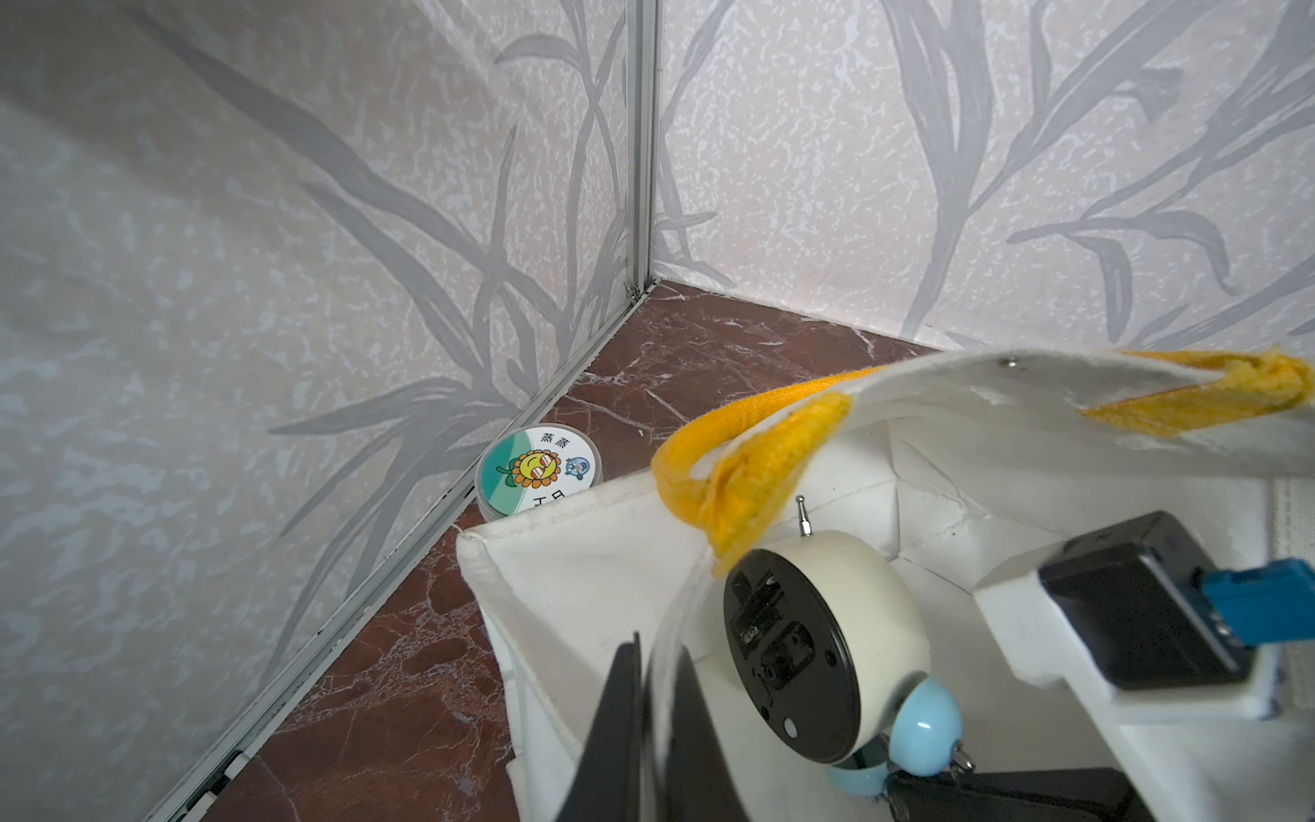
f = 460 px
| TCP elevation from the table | 0.219 meters. |
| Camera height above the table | 0.320 meters. |
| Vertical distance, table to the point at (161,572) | 0.076 meters. |
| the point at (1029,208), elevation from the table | 0.155 meters. |
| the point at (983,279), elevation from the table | 0.075 meters. |
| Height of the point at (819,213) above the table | 0.112 meters. |
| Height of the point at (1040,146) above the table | 0.210 meters. |
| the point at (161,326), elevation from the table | 0.187 meters. |
